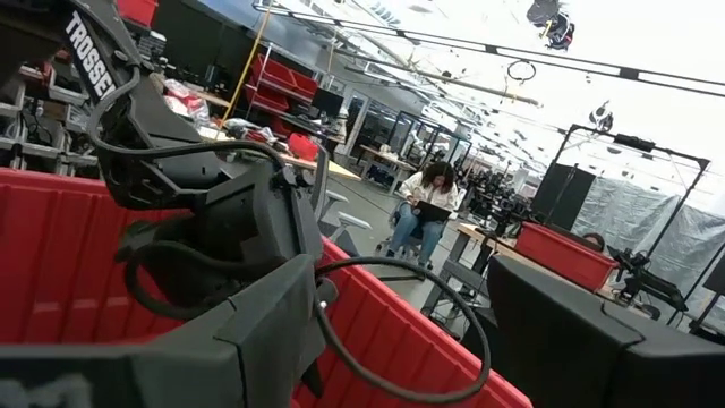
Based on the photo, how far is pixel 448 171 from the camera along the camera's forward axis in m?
3.39

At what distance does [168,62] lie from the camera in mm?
3747

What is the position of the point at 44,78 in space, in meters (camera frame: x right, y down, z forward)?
(-1.382, -0.549, 1.573)

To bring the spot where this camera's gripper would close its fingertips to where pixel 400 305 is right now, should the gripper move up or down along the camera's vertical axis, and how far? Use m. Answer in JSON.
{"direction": "down", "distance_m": 0.087}

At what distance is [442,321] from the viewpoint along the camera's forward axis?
275.7cm

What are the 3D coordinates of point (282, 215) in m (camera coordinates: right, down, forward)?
(-0.055, 0.007, 0.248)

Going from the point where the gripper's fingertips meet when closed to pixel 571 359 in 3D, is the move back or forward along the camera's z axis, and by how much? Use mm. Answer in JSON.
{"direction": "back", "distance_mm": 40}

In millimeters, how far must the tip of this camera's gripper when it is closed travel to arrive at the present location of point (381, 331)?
305

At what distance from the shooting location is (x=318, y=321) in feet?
0.95

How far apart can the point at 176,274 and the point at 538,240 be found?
98.28 inches

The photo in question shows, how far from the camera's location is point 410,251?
11.801ft

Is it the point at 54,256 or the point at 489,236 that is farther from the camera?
the point at 489,236

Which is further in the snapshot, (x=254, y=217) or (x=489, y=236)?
(x=489, y=236)

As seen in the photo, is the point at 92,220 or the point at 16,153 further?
the point at 16,153

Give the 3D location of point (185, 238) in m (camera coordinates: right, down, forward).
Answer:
(-0.128, 0.024, 0.261)

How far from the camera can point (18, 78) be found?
154.7 centimetres

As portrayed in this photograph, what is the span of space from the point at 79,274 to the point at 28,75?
5.722 feet

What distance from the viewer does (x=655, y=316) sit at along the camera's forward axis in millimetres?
2113

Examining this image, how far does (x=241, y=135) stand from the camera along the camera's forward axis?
7.940 ft

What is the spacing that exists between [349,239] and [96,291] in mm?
2080

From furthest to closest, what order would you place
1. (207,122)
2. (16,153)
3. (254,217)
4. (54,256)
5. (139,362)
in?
(207,122)
(16,153)
(54,256)
(254,217)
(139,362)

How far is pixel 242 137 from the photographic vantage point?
2420 millimetres

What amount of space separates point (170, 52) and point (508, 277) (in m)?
4.51

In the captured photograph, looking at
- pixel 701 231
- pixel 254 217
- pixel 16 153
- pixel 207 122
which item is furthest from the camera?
pixel 701 231

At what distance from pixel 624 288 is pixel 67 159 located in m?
3.23

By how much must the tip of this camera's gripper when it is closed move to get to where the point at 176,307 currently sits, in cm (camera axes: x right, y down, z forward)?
(-14.7, 5.6, 15.7)

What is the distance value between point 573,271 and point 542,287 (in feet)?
8.33
